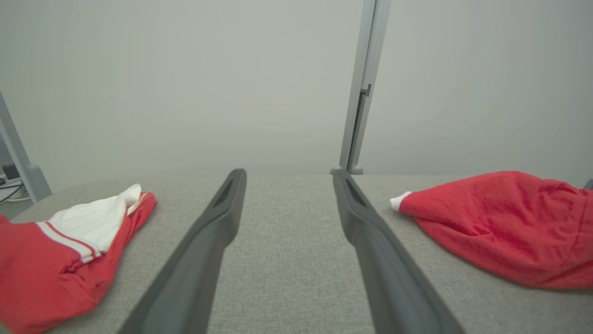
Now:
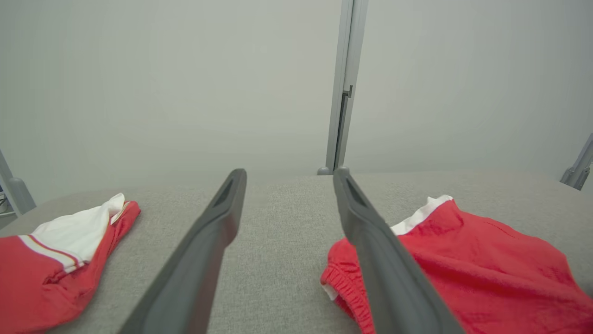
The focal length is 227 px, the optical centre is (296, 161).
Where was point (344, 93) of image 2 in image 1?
[362, 91]
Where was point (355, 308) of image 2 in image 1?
hidden
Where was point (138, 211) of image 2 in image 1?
[154, 203]
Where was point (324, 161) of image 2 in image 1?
[338, 159]
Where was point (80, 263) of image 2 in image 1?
[97, 253]
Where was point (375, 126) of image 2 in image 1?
[391, 126]
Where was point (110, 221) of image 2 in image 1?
[127, 212]
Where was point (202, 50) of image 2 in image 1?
[220, 43]
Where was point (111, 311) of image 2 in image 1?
[127, 304]
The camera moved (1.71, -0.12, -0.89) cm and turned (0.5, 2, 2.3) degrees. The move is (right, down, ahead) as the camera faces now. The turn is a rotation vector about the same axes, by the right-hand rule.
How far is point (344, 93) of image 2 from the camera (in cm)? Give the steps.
In image 1: (362, 91)
Lens distortion: small
With the camera's turn undone = (362, 91) rotated by (-0.5, -2, -2.3) degrees = (351, 91)
Parallax in x = 351 - 344 = 7 px, too small to triangulate
Depth ≈ 67.5 cm
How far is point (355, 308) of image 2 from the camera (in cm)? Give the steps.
In image 1: hidden, so can't triangulate
Depth ≈ 17.5 cm
